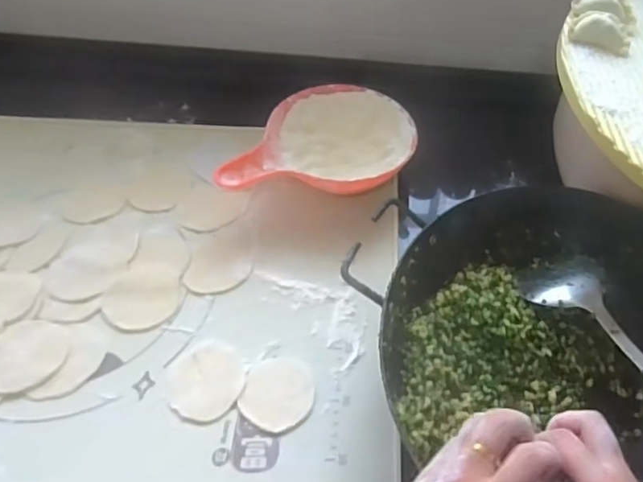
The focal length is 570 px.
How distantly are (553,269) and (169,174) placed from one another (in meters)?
0.458

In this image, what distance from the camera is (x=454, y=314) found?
532 mm

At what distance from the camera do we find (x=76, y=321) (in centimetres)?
61.6

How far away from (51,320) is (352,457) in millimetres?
317

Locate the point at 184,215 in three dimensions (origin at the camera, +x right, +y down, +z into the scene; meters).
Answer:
(-0.147, -0.033, 0.680)

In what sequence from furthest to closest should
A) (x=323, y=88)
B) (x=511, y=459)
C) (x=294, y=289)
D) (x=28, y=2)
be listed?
(x=28, y=2)
(x=323, y=88)
(x=294, y=289)
(x=511, y=459)

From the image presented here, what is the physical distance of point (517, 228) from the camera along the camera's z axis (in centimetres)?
58.8

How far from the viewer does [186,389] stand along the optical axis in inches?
22.58

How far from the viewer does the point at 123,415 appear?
56.5 cm

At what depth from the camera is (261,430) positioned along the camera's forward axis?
1.791ft

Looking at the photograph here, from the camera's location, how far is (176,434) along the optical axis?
0.550 meters

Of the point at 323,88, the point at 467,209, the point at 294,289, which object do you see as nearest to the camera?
the point at 467,209

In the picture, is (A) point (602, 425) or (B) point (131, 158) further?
(B) point (131, 158)

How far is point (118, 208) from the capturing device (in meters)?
0.696

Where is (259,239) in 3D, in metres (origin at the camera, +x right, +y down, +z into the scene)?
(-0.063, -0.005, 0.655)

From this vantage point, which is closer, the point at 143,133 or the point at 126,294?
the point at 126,294

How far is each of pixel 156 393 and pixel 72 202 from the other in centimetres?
25.7

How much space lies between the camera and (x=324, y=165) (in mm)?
701

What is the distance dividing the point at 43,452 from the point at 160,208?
0.839ft

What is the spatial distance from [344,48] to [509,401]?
555 millimetres

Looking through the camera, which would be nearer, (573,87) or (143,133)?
(573,87)

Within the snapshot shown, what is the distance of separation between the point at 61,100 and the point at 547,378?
1058mm

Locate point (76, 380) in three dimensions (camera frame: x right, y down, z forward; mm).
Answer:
(-212, 120, 588)
